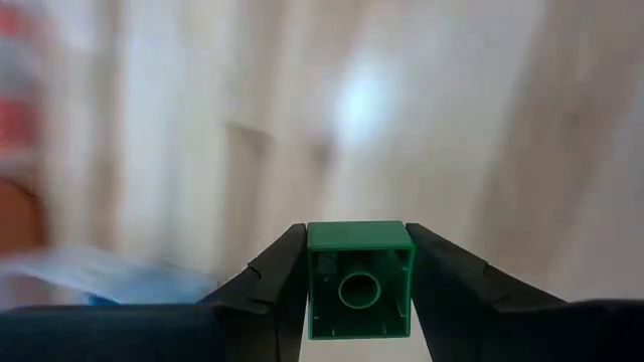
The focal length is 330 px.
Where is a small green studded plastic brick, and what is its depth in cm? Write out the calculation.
Position in the image: (360, 250)
Endpoints: (360, 221), (362, 337)
Size in pixels = √((362 - 360)² + (337 - 221)²) = 116 px
Actual size ≈ 3.5 cm
Depth = focal length × actual size / size in pixels = 330 × 3.5 / 116 = 10.0 cm
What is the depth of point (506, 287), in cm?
6.4
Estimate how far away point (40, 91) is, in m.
0.271
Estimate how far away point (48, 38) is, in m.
0.256
